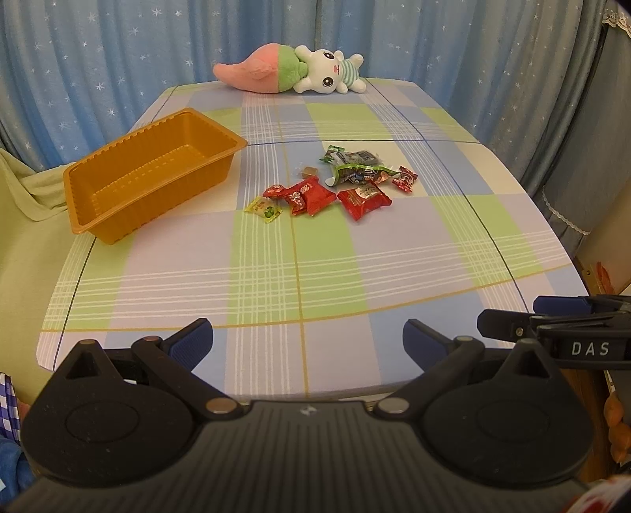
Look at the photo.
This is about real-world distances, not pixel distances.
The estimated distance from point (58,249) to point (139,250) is 76 cm.
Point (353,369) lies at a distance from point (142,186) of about 43 cm.
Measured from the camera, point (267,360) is 27 cm away.
